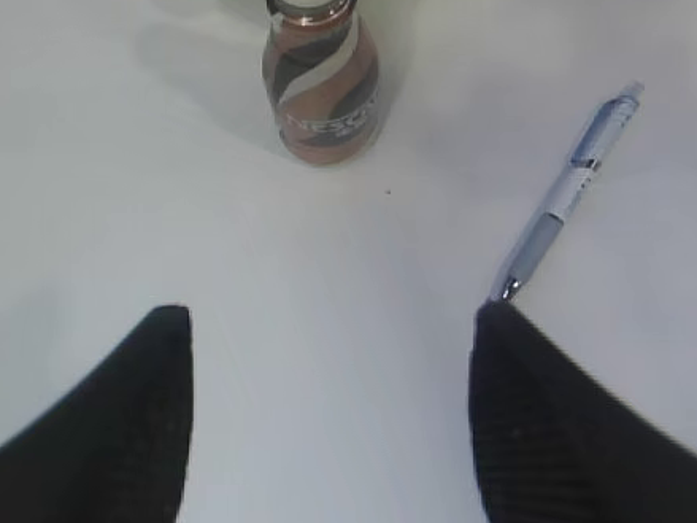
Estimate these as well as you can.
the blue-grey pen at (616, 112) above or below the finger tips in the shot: Above
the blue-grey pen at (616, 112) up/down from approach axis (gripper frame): Down: 60 mm
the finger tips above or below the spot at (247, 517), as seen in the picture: Above
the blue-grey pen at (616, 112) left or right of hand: Right
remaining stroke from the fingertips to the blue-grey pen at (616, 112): 308 mm
